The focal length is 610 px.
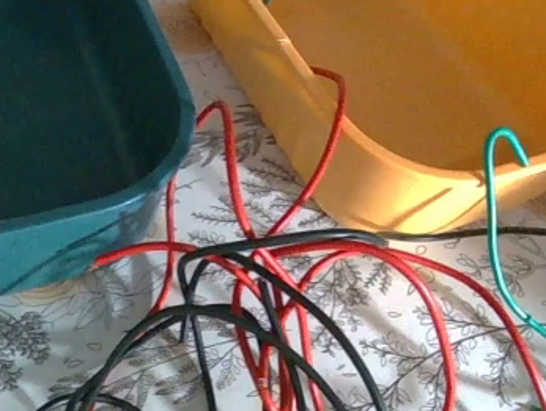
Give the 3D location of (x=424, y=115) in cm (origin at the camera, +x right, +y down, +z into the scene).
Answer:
(8.1, -4.9, 35.3)

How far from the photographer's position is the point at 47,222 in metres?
0.187

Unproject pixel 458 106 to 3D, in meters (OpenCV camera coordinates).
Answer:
(0.103, -0.055, 0.365)

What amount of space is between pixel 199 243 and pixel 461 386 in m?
0.126

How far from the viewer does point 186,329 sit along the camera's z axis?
247 millimetres

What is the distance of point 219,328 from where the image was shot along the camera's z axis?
252 millimetres

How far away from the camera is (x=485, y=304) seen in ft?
0.954

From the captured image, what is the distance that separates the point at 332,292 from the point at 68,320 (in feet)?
0.377

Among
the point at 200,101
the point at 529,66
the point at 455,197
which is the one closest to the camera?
the point at 455,197

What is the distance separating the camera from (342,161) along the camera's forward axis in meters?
0.257

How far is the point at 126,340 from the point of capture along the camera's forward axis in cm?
19.9

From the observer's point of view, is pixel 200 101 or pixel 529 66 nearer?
pixel 200 101

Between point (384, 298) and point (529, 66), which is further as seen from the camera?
point (529, 66)

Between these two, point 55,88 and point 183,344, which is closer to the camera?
point 183,344

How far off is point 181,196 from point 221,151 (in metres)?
0.035

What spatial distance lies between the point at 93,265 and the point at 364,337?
0.120 metres

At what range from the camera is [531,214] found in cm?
33.1

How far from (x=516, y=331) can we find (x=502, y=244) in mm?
52

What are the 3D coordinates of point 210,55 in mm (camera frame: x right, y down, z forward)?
(-36, -85, 350)

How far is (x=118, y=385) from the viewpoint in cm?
22.8

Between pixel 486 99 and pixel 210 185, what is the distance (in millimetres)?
176

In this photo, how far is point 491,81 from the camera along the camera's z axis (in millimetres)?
372

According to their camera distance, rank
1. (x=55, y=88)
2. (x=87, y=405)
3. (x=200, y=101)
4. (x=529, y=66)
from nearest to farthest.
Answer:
1. (x=87, y=405)
2. (x=55, y=88)
3. (x=200, y=101)
4. (x=529, y=66)
